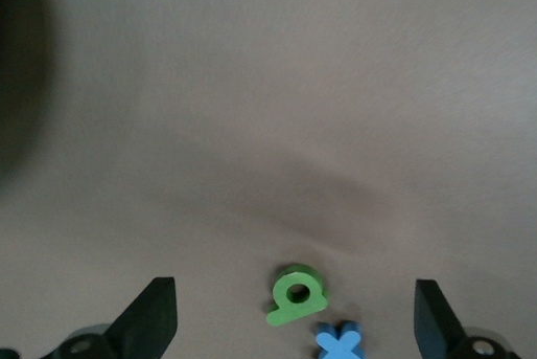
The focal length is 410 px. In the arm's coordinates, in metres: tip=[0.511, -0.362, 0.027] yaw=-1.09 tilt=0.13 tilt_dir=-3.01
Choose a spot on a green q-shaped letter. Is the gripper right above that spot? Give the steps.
Green q-shaped letter: at (295, 294)
Going straight down, the gripper lands at: (303, 260)
Gap right in the image ≈ -0.004 m
Gap up in the image ≈ -0.019 m
Image right, in the arm's axes = (cos(yaw), sin(yaw)) = (cos(-1.09), sin(-1.09)) = (0.462, -0.887)
Image up, in the arm's axes = (-sin(yaw), cos(yaw)) = (0.887, 0.462)
Move = gap right × image right + gap up × image up = -0.004 × (0.462, -0.887) + (-0.019) × (0.887, 0.462) = (-0.019, -0.005) m
New position = tip + move = (0.511, -0.362) + (-0.019, -0.005) = (0.492, -0.367) m
Distance to move = √((-0.019)² + (-0.005)²) = 0.01965 m
Lined up (within 0.02 m)? 0.01965 < 0.02, so yes
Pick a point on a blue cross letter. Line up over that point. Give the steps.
Blue cross letter: at (340, 349)
Going straight down, the gripper lands at: (303, 260)
Gap right in the image ≈ 0.018 m
Gap up in the image ≈ -0.045 m
Image right, in the arm's axes = (cos(yaw), sin(yaw)) = (cos(-1.09), sin(-1.09)) = (0.462, -0.887)
Image up, in the arm's axes = (-sin(yaw), cos(yaw)) = (0.887, 0.462)
Move = gap right × image right + gap up × image up = 0.018 × (0.462, -0.887) + (-0.045) × (0.887, 0.462) = (-0.032, -0.037) m
New position = tip + move = (0.511, -0.362) + (-0.032, -0.037) = (0.479, -0.399) m
Distance to move = √((-0.032)² + (-0.037)²) = 0.049 m
Lined up already (within 0.02 m)? 0.049 ≥ 0.02, so no
